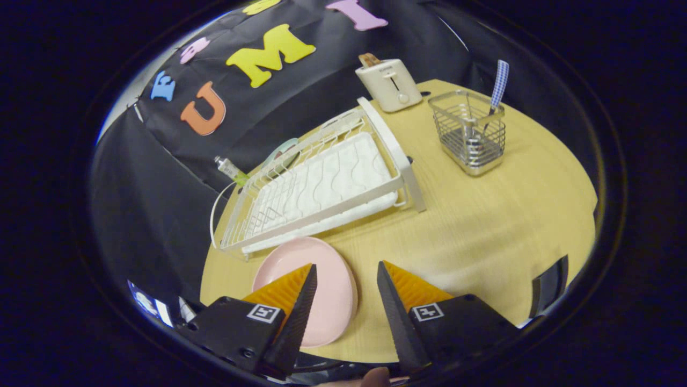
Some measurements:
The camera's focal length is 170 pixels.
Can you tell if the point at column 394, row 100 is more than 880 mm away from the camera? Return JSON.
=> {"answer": false}
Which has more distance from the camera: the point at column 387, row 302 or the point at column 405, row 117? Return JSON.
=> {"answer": "point at column 405, row 117"}
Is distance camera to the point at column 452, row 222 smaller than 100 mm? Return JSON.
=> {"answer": false}
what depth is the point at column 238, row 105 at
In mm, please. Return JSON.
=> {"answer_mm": 576}
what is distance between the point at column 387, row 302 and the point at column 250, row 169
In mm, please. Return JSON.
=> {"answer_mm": 1019}
